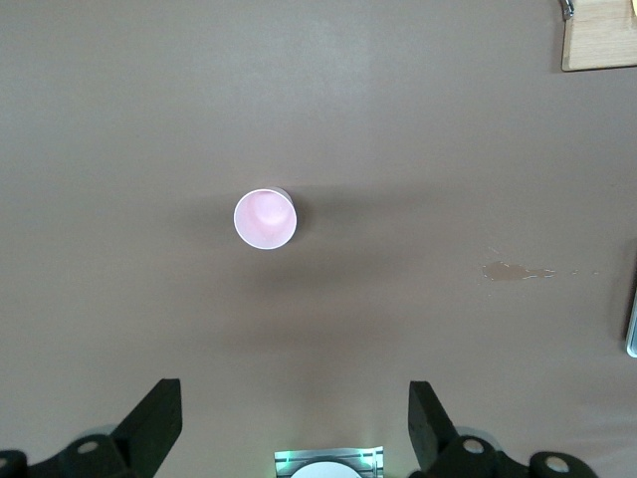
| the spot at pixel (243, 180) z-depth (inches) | 21.1 |
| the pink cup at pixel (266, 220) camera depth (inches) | 21.4 |
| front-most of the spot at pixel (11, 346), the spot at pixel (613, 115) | spot at pixel (613, 115) |
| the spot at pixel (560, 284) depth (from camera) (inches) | 23.3 |
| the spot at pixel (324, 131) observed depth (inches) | 20.4 |
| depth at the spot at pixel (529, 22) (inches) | 19.0 |
